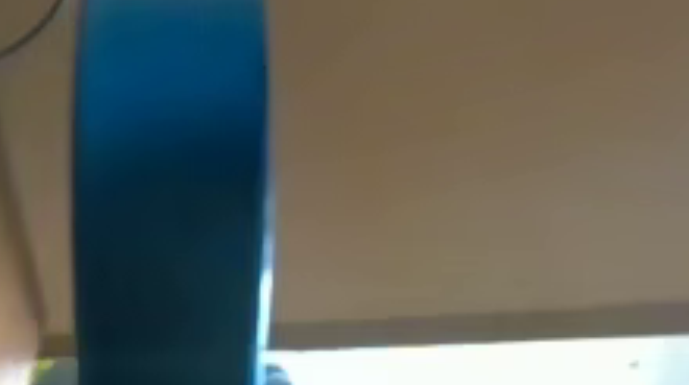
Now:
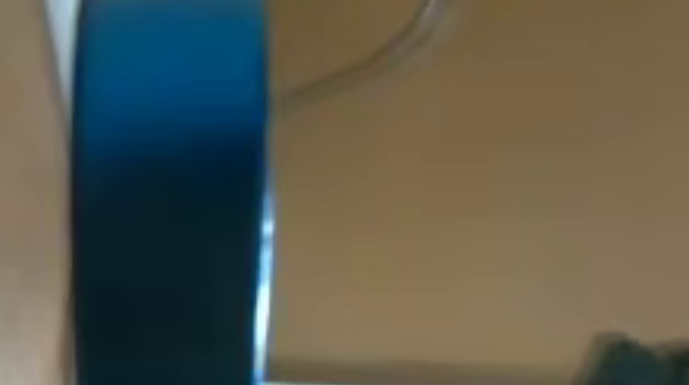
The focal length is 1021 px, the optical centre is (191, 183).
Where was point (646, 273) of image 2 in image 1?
[384, 227]
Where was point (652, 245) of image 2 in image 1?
[386, 201]
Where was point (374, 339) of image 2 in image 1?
hidden
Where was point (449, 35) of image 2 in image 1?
hidden
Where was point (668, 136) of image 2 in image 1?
[386, 100]
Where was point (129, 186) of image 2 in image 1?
on the gripper
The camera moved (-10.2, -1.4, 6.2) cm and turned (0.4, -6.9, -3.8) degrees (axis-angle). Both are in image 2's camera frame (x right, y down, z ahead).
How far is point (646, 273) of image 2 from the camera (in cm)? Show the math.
Same point in image 1: (384, 227)
Lens distortion: small
Without the rotation = (384, 227) rotated by (-0.4, 6.9, 3.8) degrees = (511, 253)
Parallax in x = 511 − 646 = -135 px
Pixels from centre = 511 − 191 = 320 px
Depth = (focal length × move right − pixels from centre × move ahead) / parallax = (1021 × (-10.2) − 320 × 6.2) / (-135) = (-10414.2 − 1984) / (-135) = -12398.2 / (-135) = 91.8 cm
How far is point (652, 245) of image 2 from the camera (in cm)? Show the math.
Same point in image 1: (386, 201)
Lens distortion: small
Without the rotation = (386, 201) rotated by (-0.4, 6.9, 3.8) degrees = (515, 226)
Parallax in x = 515 − 652 = -137 px
Pixels from centre = 515 − 191 = 324 px
Depth = (focal length × move right − pixels from centre × move ahead) / parallax = (1021 × (-10.2) − 324 × 6.2) / (-137) = (-10414.2 − 2008.8) / (-137) = -12423 / (-137) = 90.7 cm
